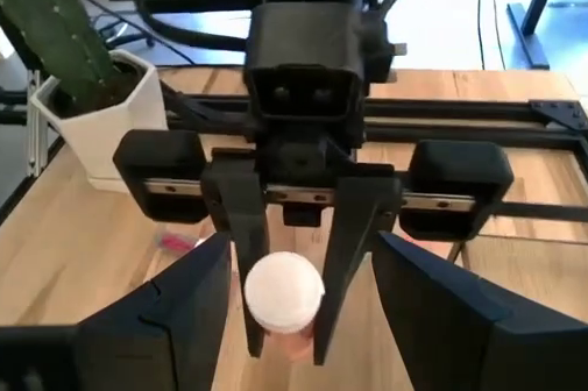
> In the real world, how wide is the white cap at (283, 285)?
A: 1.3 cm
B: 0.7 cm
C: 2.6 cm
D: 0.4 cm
C
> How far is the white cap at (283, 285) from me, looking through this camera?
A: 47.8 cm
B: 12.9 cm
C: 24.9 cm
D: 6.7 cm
B
